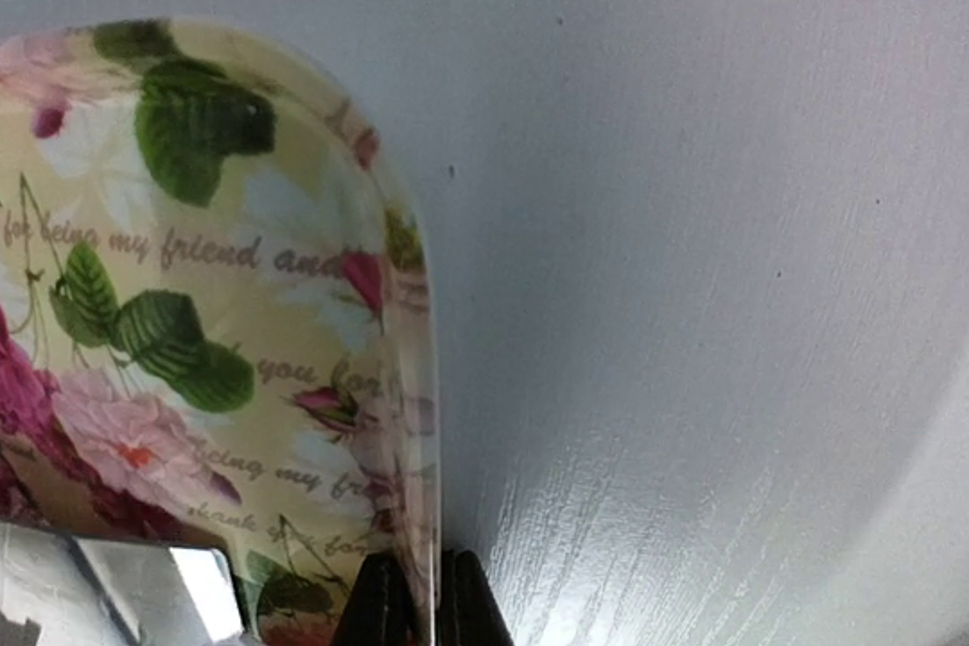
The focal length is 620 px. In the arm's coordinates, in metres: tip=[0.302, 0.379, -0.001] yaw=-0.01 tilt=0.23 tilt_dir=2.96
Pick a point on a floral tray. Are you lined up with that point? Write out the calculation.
Floral tray: pixel (151, 293)
Spot straight below the gripper: (448, 566)
Error right in the image ≈ -0.041 m
Error up in the image ≈ 0.049 m
Image right, in the arm's axes = (cos(yaw), sin(yaw)) = (cos(-0.01), sin(-0.01)) = (1.000, -0.010)
Image up, in the arm's axes = (-sin(yaw), cos(yaw)) = (0.010, 1.000)
Move = error right * image right + error up * image up = -0.041 * (1.000, -0.010) + 0.049 * (0.010, 1.000) = (-0.041, 0.049) m
New position = tip + move = (0.302, 0.379) + (-0.041, 0.049) = (0.261, 0.428) m
Length of the move = sqrt((-0.041)^2 + 0.049^2) = 0.064 m
Lined up (within 0.02 m)? 0.064 >= 0.02, so no
